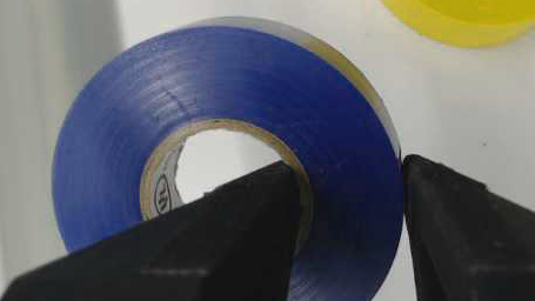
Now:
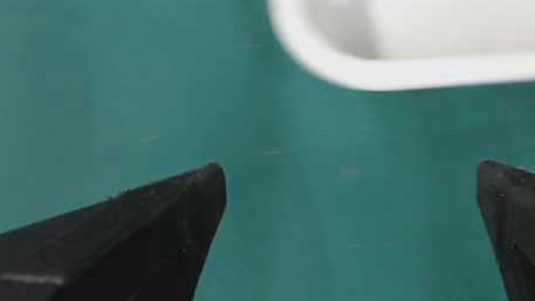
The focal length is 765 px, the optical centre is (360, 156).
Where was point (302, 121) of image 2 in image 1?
out of view
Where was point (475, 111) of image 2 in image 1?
out of view
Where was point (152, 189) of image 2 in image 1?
on the gripper
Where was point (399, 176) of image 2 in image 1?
out of view
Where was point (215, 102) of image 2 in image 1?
out of view
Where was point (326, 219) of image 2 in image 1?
out of view
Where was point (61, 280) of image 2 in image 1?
on the gripper
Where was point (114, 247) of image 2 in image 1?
on the gripper
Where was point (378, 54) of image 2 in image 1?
out of view
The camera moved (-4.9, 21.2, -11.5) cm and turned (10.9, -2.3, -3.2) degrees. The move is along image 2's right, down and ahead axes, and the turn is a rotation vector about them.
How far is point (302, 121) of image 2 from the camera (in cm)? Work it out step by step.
In image 1: out of view, so can't triangulate
Depth by eye ≈ 28.5 cm
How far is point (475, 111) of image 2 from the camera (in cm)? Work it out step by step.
In image 1: out of view, so can't triangulate
Depth by eye ≈ 29.6 cm
